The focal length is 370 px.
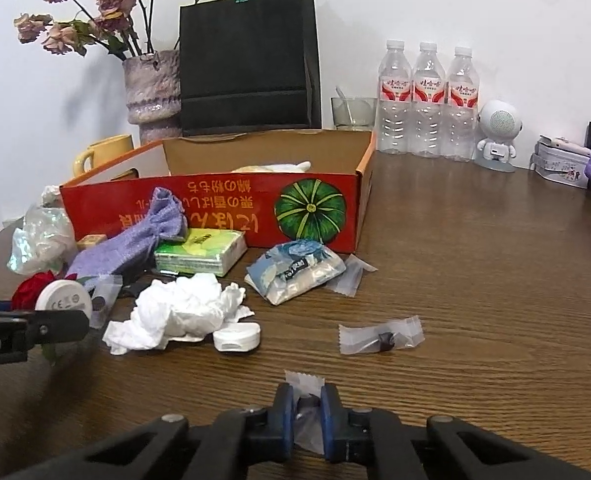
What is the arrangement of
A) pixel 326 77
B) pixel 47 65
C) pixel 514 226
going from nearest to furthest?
pixel 514 226 → pixel 326 77 → pixel 47 65

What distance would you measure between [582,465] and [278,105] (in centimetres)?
64.5

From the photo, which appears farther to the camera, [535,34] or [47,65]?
[47,65]

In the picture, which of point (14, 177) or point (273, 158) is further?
point (14, 177)

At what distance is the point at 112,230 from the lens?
1.197 feet

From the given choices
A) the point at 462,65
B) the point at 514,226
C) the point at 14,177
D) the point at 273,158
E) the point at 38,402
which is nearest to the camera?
the point at 38,402

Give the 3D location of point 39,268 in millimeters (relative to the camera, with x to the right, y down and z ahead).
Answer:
(-254, 16, 304)

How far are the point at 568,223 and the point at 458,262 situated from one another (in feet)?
0.783

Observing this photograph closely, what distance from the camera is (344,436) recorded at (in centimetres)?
8.5

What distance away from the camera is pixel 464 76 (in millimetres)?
585

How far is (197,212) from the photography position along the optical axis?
1.081 ft

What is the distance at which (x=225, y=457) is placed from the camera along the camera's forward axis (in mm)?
65

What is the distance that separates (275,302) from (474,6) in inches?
27.21

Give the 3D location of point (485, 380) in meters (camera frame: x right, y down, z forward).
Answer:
(0.107, 0.075, 0.176)

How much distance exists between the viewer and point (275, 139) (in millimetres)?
513

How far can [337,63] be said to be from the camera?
68.2 cm

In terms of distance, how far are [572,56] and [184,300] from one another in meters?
0.814

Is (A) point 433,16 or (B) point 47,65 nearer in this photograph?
(A) point 433,16

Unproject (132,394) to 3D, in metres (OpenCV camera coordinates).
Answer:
(-0.094, 0.084, 0.181)

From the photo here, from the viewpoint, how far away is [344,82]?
69.6cm

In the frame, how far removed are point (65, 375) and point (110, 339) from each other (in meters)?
0.044

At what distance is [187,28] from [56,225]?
19.48 inches

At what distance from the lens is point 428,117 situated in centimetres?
63.7
